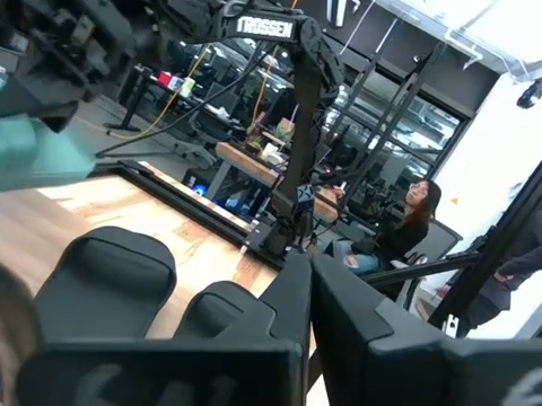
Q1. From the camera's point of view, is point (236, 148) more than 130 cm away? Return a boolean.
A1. true

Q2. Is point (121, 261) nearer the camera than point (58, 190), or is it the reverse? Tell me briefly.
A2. Point (121, 261) sits closer.

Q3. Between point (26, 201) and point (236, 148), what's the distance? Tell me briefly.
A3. Just about 184.7 cm.

